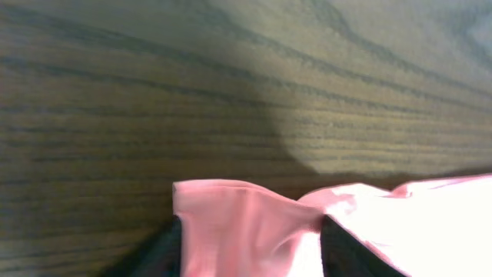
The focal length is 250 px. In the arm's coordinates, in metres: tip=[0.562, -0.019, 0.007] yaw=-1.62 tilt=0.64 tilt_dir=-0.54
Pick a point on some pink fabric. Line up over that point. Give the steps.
Pink fabric: at (420, 224)
Where the gripper would land: (235, 220)
Error right in the picture ≈ 0.115 m
Error up in the picture ≈ -0.010 m
Picture right, in the arm's axes = (cos(yaw), sin(yaw)) = (cos(-1.62), sin(-1.62)) = (-0.049, -0.999)
Picture up, in the arm's axes = (-sin(yaw), cos(yaw)) = (0.999, -0.049)
Move = error right × picture right + error up × picture up = 0.115 × (-0.049, -0.999) + (-0.010) × (0.999, -0.049) = (-0.016, -0.114) m
Goal = tip + move = (0.562, -0.019) + (-0.016, -0.114) = (0.546, -0.133) m
Distance to move = √((-0.016)² + (-0.114)²) = 0.115 m
Lined up before the move (within 0.02 m)? 0.115 ≥ 0.02, so no
